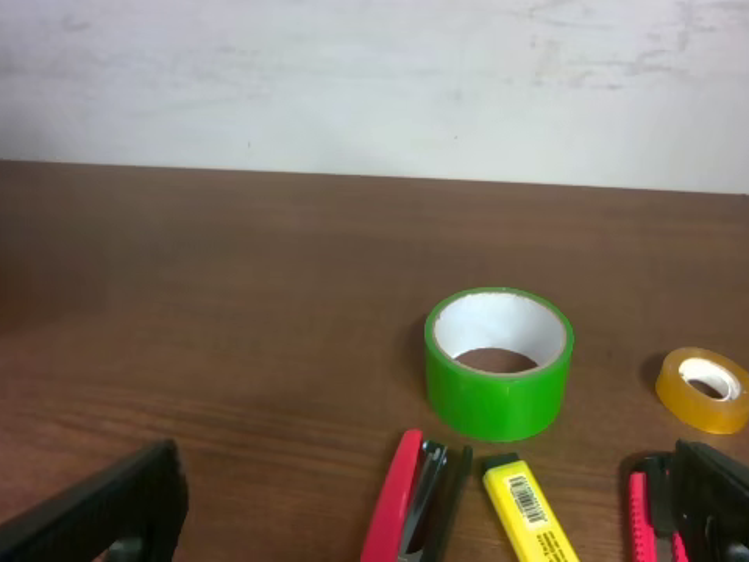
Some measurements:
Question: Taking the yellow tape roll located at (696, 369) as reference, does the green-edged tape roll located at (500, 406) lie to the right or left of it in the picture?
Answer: Left.

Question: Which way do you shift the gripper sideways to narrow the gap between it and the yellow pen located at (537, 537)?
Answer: Right.

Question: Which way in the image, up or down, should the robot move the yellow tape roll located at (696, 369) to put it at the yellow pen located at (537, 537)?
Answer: Down.

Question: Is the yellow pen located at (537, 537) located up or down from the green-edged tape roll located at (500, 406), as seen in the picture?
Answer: Down.

